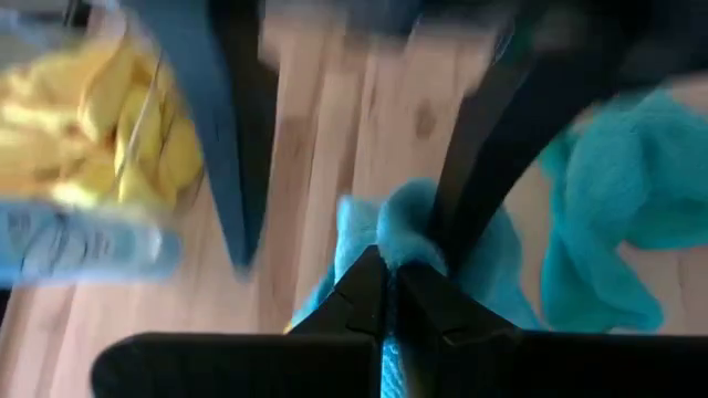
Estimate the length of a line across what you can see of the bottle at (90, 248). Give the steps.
True size ≈ 5.5 cm
Edge pixels: (90, 213), (90, 280)
Size in the image = 280 - 213 = 67 px
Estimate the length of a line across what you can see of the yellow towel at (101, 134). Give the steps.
True size ≈ 14.5 cm
Edge pixels: (101, 41), (101, 200)
Size in the image = 200 - 41 = 159 px
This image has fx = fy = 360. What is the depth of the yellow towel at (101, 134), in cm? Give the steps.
Distance from the camera = focal length * true size / size in the image = 360 * 14.5 / 159 = 32.8 cm
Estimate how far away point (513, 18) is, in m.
0.09
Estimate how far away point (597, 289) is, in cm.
25.6
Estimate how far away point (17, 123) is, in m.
0.31
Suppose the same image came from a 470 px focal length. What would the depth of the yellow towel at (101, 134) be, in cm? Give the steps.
Distance from the camera = focal length * true size / size in the image = 470 * 14.5 / 159 = 42.9 cm
